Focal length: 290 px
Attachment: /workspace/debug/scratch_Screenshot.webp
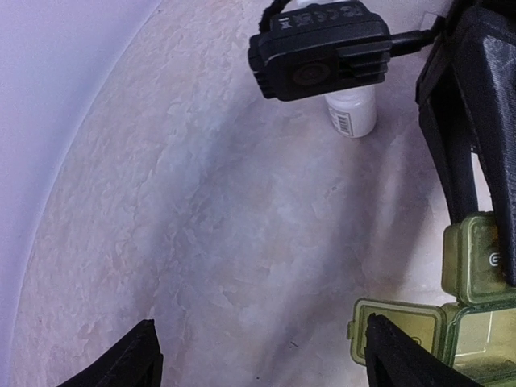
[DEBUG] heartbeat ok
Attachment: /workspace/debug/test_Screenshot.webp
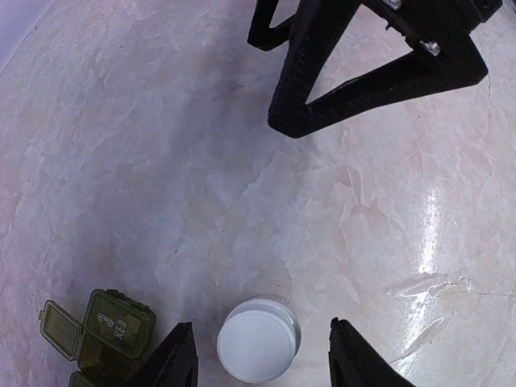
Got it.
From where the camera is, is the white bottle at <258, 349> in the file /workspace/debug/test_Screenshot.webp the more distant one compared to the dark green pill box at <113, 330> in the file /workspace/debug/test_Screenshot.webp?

No

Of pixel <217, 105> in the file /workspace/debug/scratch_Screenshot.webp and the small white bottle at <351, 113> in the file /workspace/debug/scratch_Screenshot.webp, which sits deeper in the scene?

Pixel <217, 105> in the file /workspace/debug/scratch_Screenshot.webp is more distant.

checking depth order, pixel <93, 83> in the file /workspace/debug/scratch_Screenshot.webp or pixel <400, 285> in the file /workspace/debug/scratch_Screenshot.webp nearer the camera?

The closer one is pixel <400, 285> in the file /workspace/debug/scratch_Screenshot.webp.

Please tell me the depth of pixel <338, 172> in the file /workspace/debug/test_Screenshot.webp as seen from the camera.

About 16.9 centimetres from the camera.

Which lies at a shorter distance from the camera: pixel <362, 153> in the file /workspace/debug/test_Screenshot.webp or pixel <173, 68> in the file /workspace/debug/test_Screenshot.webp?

Pixel <362, 153> in the file /workspace/debug/test_Screenshot.webp sits closer.

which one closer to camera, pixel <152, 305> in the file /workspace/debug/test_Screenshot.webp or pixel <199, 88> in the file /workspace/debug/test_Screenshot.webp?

Pixel <152, 305> in the file /workspace/debug/test_Screenshot.webp is closest.

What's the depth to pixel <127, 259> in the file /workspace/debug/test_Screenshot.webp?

It's 16.7 centimetres away.

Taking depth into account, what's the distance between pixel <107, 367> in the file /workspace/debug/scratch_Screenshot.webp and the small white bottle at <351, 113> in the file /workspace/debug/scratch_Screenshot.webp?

Straight line: 17.7 centimetres.

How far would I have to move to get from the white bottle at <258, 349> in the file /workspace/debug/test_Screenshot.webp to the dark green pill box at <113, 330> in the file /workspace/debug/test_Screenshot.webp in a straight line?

Just about 9.2 centimetres.

